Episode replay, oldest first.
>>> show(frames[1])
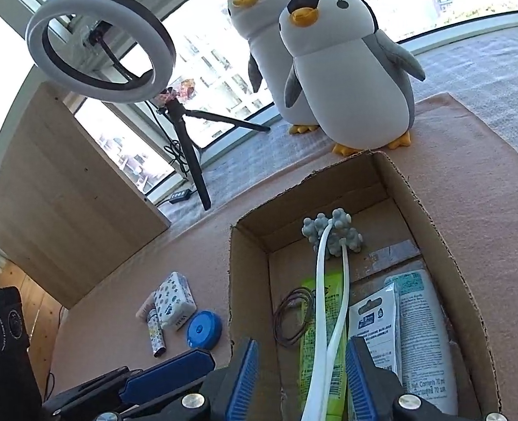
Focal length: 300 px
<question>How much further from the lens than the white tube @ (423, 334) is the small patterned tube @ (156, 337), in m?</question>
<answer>0.22 m</answer>
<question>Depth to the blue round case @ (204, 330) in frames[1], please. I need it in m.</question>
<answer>0.32 m</answer>
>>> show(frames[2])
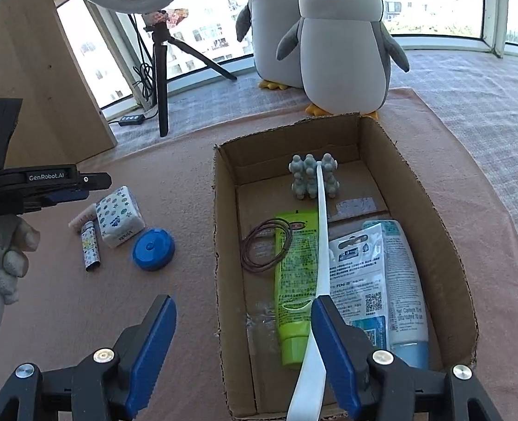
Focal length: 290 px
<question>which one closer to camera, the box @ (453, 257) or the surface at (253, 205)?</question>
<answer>The box @ (453, 257)</answer>
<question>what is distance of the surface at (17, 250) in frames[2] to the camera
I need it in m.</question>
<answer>0.20 m</answer>
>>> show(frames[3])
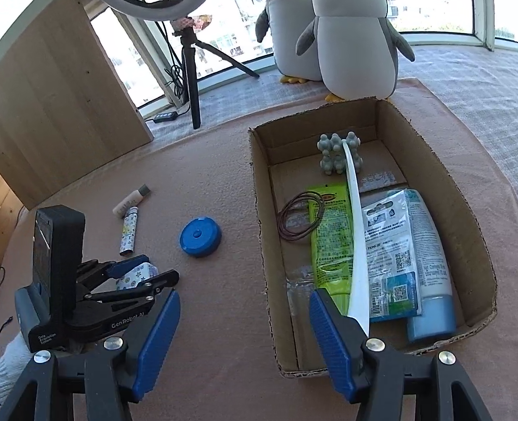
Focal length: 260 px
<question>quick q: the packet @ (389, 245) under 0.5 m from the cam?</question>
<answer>Yes</answer>
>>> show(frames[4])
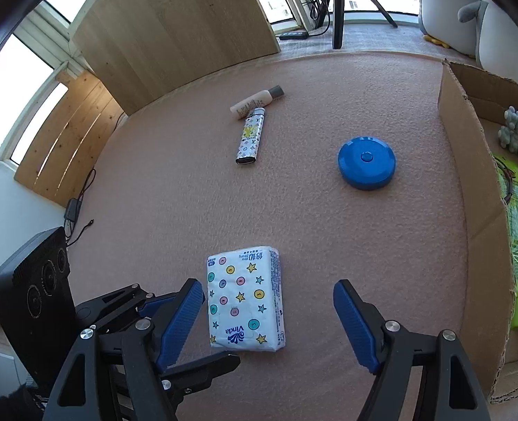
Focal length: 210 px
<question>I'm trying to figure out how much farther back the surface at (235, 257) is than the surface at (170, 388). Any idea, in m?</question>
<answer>0.07 m</answer>
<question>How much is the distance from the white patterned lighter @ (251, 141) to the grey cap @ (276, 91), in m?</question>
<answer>0.09 m</answer>
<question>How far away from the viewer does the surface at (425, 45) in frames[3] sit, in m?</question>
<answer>0.46 m</answer>
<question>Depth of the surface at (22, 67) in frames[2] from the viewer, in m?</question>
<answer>0.35 m</answer>
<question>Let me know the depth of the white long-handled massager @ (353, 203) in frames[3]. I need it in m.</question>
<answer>0.19 m</answer>
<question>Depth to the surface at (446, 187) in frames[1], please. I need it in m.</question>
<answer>0.26 m</answer>
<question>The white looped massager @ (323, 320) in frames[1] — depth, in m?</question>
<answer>0.18 m</answer>
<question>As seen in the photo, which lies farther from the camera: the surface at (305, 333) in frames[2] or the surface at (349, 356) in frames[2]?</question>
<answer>The surface at (305, 333) in frames[2]</answer>
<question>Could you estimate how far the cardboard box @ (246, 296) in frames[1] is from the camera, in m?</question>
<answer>0.27 m</answer>
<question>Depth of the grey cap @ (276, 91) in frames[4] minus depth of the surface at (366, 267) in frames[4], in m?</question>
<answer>0.11 m</answer>
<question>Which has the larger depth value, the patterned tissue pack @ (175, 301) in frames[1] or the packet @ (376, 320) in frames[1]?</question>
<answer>The patterned tissue pack</answer>
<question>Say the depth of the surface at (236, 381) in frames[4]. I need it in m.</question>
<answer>0.13 m</answer>
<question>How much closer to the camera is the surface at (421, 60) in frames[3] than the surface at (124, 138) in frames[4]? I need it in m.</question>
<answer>0.07 m</answer>
